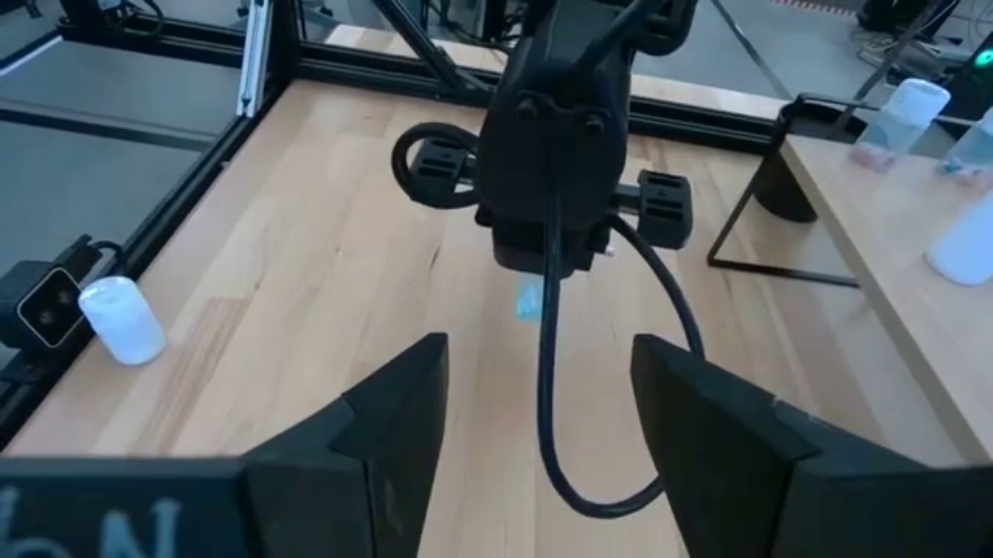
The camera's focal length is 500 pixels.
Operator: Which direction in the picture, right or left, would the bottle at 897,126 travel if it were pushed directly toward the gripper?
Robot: left
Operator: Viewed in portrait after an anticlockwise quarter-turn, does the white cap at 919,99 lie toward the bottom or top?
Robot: top
